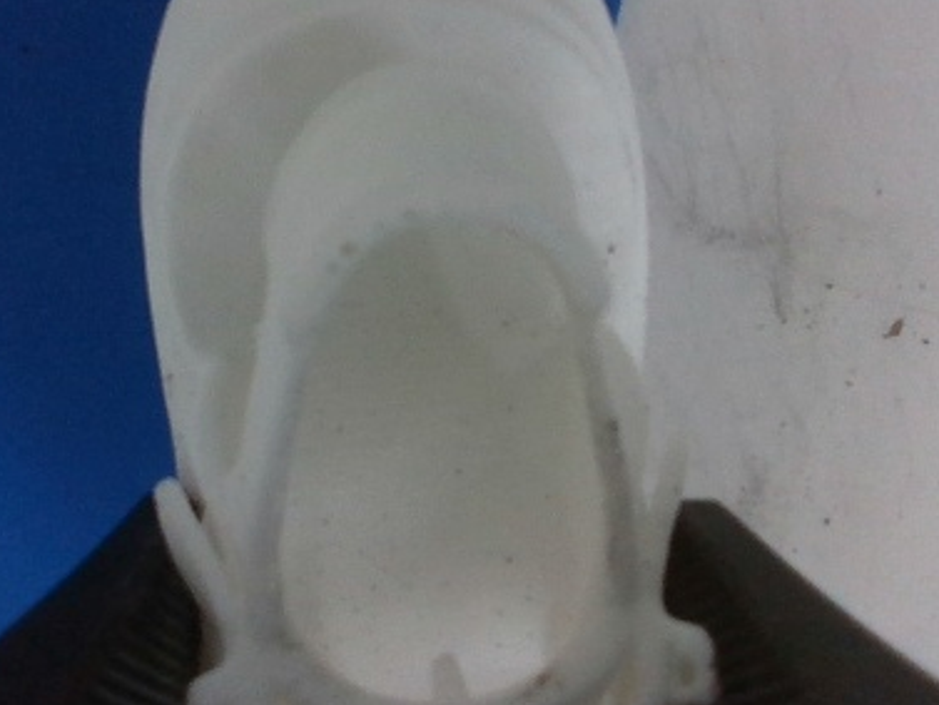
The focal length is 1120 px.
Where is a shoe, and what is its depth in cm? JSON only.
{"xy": [404, 332], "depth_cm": 14.3}
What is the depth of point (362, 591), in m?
0.14
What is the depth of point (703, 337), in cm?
16.6
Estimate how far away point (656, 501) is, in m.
0.18
